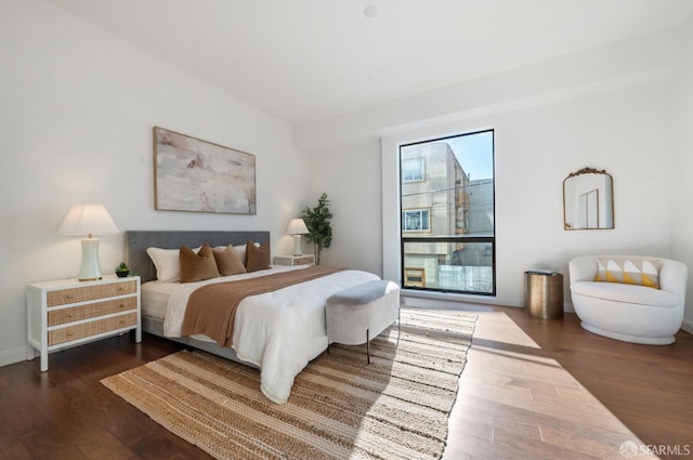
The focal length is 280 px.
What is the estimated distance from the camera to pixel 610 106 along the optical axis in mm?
3451

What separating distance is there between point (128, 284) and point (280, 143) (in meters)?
3.34

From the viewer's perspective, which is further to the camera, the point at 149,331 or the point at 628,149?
the point at 628,149

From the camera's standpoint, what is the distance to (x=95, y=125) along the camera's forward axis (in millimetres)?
2822

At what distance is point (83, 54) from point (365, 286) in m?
3.57

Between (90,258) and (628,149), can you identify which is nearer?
(90,258)

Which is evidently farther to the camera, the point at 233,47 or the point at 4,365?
the point at 233,47

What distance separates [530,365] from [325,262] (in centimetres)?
393

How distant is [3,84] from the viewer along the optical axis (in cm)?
230

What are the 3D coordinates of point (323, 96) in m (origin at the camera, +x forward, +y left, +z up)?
(4.28, 0.36, 2.04)

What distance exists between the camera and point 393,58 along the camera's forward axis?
3.38 metres

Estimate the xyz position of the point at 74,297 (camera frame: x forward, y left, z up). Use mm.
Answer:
(2346, 2283, -563)

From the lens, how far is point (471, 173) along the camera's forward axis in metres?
4.45

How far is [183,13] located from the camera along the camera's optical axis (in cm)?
266

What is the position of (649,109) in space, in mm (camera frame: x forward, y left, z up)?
(3287, -3555, 1412)

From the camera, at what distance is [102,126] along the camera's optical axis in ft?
9.41

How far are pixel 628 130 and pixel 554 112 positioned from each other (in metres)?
0.81

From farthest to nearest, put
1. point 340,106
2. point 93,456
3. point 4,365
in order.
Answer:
1. point 340,106
2. point 4,365
3. point 93,456

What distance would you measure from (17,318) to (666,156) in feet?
22.0

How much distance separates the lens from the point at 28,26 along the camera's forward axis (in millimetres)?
2428

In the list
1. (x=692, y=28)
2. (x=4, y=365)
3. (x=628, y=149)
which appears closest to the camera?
(x=4, y=365)

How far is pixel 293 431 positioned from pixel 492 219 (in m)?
3.91

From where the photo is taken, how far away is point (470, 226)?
4438mm
